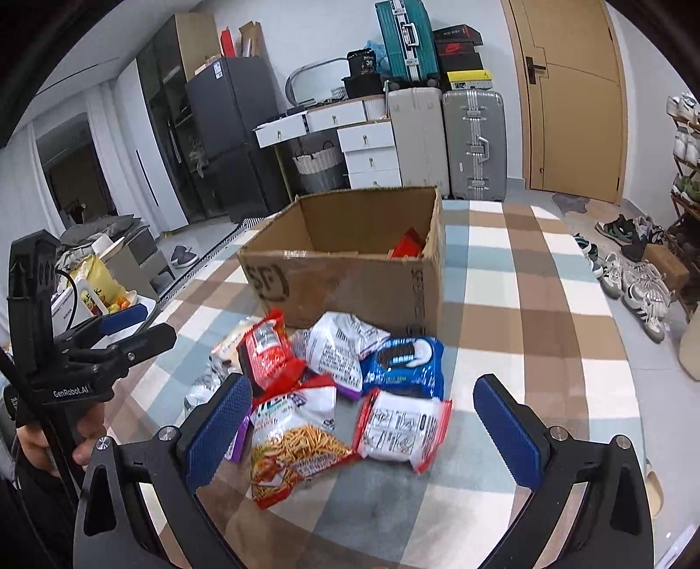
Query: Where along the depth axis is the blue cookie pack near (405, 361), counting from the camera?
[A] 0.234 m [B] 0.053 m [C] 0.111 m
Result: A
Query: Pixel (217, 129) — depth?
[A] 2.692 m [B] 1.170 m [C] 4.082 m [D] 1.775 m
Result: D
Query: Which is nearest the camera out of the red snack bag near (406, 245) and the noodle-snack bag near (293, 441)?
[A] the noodle-snack bag [B] the red snack bag
Result: A
Query: Given the red-edged white pack near (402, 426) and the open cardboard box near (350, 280), return the one closer to the camera.
[A] the red-edged white pack [B] the open cardboard box
Result: A
